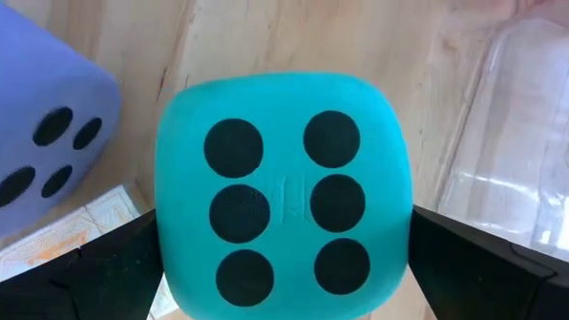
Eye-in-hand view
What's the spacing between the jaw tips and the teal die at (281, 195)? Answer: 1.8 centimeters
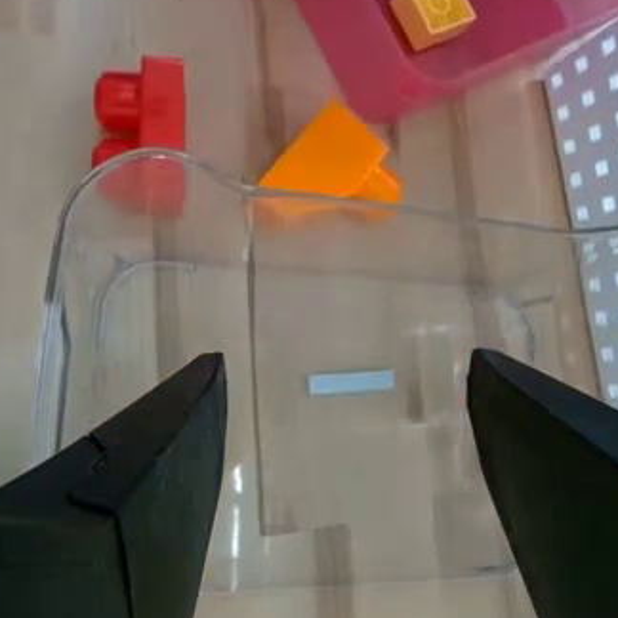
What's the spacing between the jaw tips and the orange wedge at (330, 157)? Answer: 19.7 centimeters
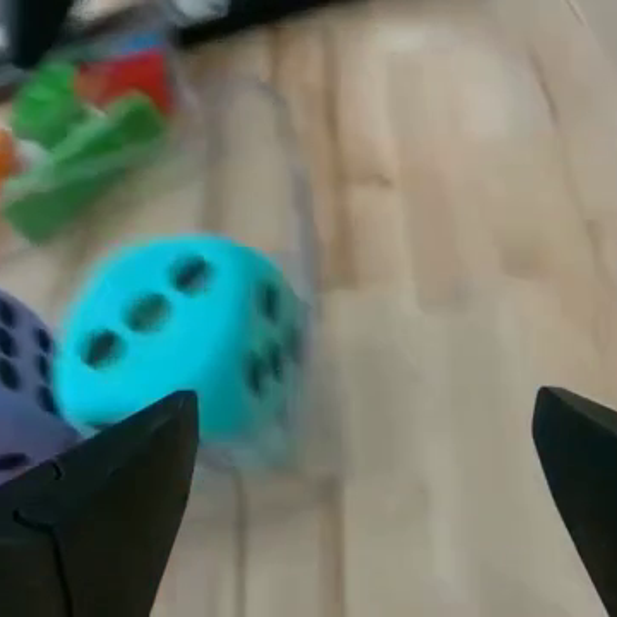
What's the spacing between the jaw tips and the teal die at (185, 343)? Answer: 10.7 centimeters
